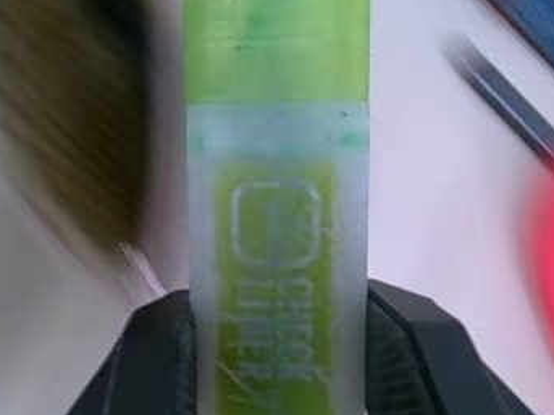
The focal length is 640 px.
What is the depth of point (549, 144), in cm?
47.0
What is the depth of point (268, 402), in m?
0.089
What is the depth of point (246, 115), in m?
0.085
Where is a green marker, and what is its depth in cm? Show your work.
Pixel: (277, 157)
Opposite edges: (191, 253), (367, 253)
Size in the image = 367 - 191 = 176 px
Real size ≈ 2.4 cm
Depth = focal length × real size / size in the image = 640 × 2.4 / 176 = 8.7 cm
